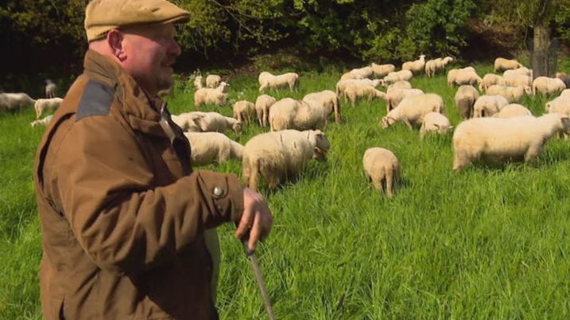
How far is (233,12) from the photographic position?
928 inches

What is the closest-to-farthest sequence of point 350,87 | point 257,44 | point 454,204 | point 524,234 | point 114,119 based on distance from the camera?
point 114,119
point 524,234
point 454,204
point 350,87
point 257,44

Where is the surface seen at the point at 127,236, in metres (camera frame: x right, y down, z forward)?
(-0.43, 0.21, 1.58)

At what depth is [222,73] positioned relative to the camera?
883 inches

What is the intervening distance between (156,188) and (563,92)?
12.8 meters

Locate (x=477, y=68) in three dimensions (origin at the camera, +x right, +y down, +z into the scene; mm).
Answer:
(7510, -3554, 22541)

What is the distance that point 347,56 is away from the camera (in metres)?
25.4

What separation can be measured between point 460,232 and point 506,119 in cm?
380

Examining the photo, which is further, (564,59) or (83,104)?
(564,59)

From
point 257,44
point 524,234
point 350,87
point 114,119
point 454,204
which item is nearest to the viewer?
point 114,119

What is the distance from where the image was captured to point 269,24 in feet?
80.5

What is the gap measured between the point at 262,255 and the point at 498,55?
24878 millimetres

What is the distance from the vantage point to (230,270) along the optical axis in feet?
14.4

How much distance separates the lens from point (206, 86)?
1953 centimetres

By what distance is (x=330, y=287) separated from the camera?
4088 millimetres

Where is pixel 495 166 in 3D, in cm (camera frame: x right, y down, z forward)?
(295, 9, 810)

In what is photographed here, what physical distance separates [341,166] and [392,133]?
9.29 feet

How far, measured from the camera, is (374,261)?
14.4 feet

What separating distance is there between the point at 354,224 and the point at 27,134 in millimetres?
7806

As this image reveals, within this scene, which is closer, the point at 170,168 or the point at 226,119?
the point at 170,168

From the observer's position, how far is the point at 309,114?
11.1 meters

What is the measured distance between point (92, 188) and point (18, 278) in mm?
3424

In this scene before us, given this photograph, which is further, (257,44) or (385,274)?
(257,44)
